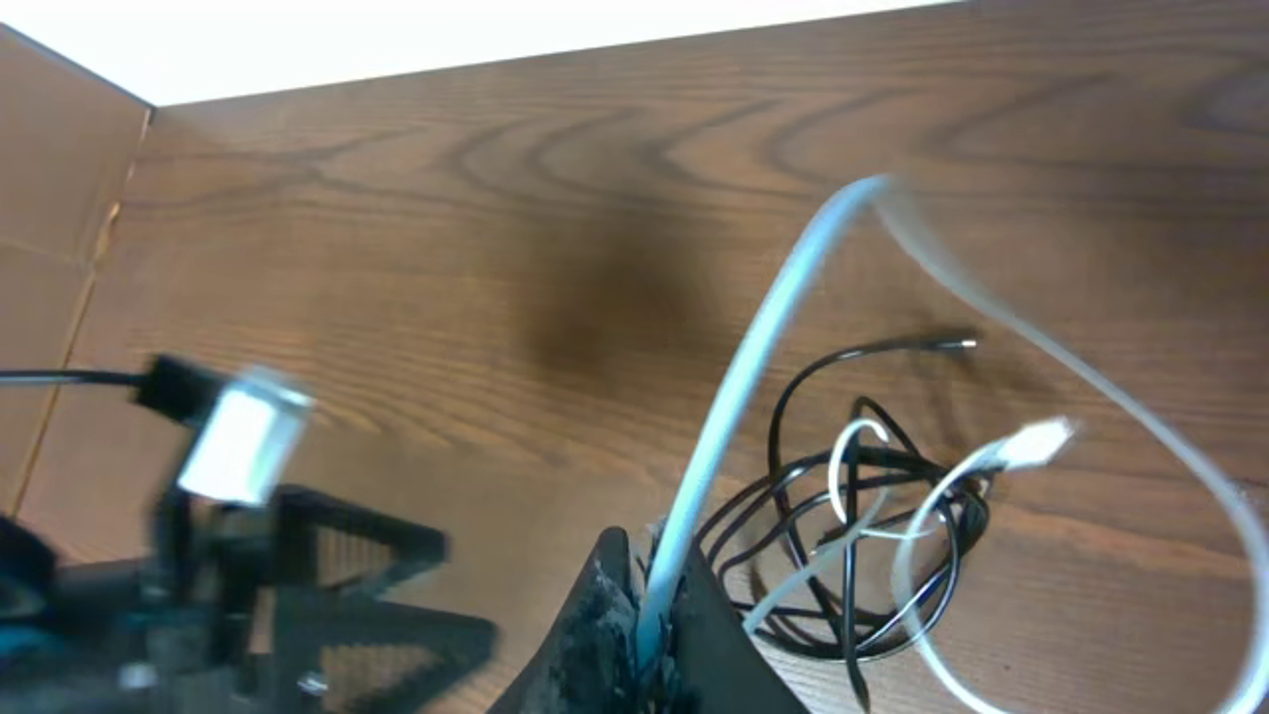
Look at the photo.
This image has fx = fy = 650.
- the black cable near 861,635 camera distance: 37.0cm.
